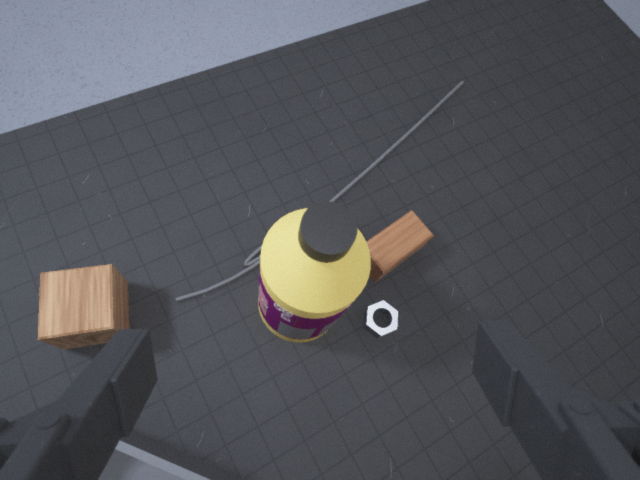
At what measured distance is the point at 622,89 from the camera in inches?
20.55

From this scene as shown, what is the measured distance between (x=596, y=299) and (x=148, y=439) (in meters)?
0.40

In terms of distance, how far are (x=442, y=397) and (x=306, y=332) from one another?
132 millimetres

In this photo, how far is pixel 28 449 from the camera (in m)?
0.09

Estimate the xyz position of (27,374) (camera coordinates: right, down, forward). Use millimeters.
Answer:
(-213, 98, 319)

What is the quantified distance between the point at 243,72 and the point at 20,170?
0.735ft

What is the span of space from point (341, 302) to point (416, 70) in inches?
13.16

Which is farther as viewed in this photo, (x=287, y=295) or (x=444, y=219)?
(x=444, y=219)

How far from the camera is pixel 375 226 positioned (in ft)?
1.33

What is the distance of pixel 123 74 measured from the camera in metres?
1.16

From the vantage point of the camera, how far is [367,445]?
1.095 ft

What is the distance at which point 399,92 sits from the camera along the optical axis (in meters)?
0.47

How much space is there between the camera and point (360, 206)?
411mm

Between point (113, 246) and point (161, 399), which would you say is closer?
point (161, 399)

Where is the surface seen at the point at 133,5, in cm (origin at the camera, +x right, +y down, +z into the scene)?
(-53.6, -67.4, 125.7)

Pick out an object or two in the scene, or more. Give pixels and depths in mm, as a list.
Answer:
- nut (386, 312): 368 mm
- bottle (311, 271): 240 mm
- block (82, 306): 297 mm

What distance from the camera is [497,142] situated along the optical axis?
0.46 m

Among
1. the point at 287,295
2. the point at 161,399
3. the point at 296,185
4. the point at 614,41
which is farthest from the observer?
the point at 614,41
